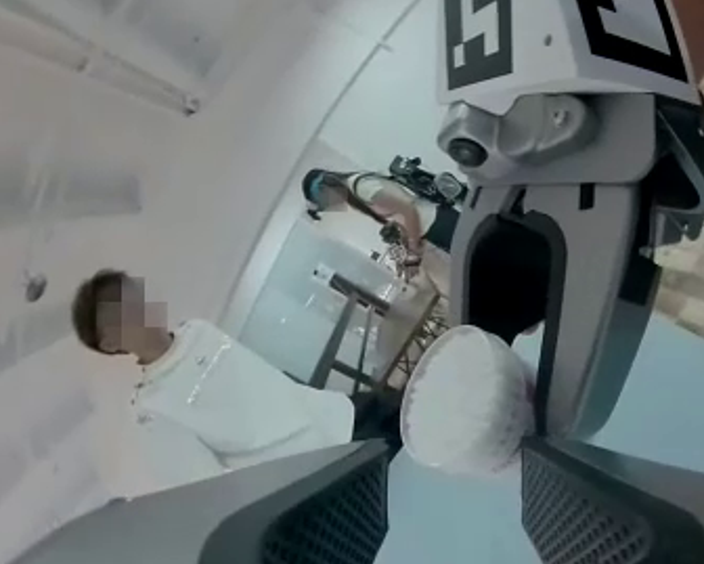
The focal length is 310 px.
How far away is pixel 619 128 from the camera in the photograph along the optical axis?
7.5 cm

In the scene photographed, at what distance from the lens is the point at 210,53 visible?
2805 mm

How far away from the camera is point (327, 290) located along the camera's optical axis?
3.629m

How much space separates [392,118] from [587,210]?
128.09 inches

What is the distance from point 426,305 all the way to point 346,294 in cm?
199.7

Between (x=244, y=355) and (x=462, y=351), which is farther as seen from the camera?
(x=244, y=355)

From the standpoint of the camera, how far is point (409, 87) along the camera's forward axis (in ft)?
9.293

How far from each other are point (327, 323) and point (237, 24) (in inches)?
131.08

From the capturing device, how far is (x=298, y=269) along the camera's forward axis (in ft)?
11.797

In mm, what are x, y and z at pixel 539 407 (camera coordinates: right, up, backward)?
(68, -49, -100)

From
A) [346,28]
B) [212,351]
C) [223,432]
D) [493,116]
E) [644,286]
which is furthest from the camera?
[346,28]

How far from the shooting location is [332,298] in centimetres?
364.7

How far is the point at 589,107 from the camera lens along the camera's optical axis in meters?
0.082

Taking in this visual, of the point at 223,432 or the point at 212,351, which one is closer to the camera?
the point at 223,432

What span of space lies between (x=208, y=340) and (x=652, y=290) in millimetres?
1122

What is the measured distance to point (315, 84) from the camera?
2905 millimetres

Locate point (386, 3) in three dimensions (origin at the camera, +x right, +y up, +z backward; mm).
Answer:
(151, 2830, -2649)

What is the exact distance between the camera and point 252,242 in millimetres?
3297

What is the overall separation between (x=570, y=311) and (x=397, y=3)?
382.8cm

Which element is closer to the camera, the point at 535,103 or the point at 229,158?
the point at 535,103

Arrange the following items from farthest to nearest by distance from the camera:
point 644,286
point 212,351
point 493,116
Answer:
point 212,351 → point 493,116 → point 644,286

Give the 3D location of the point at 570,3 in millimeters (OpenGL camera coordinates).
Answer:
(59, 88, -62)

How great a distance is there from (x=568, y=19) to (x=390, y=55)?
3.485 m
